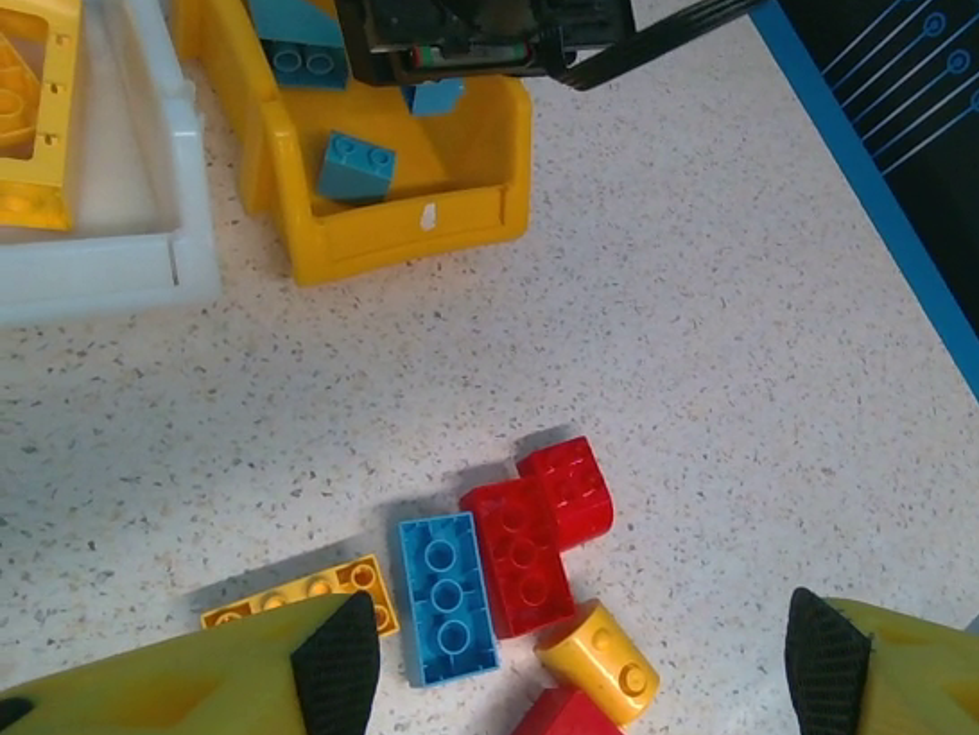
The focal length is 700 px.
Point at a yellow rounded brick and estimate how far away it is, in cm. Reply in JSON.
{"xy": [601, 658], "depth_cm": 28.9}
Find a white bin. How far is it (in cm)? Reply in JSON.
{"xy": [108, 271], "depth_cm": 24.9}
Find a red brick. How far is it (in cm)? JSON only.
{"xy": [517, 556], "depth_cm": 30.0}
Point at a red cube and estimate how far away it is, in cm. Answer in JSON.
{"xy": [571, 486], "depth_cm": 32.4}
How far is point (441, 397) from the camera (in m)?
0.334
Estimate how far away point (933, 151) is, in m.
0.579
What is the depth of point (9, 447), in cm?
24.9
